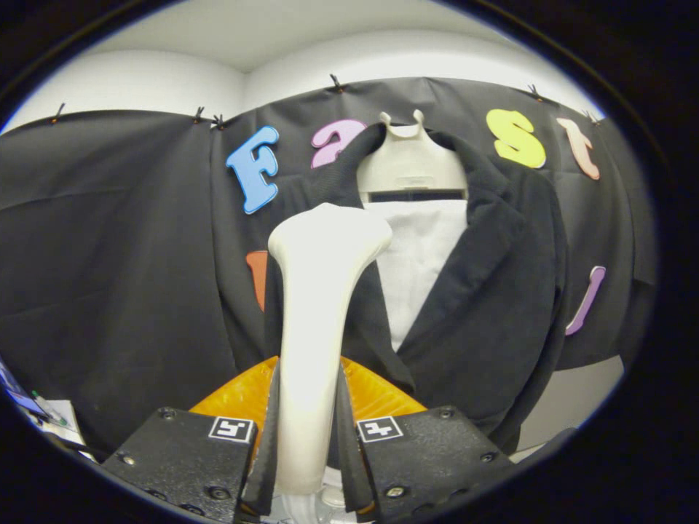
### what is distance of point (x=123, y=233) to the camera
467 mm

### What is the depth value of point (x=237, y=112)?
1226 mm

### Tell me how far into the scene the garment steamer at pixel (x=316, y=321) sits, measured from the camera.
120 mm

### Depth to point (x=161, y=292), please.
592 mm

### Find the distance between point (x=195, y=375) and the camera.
661 mm

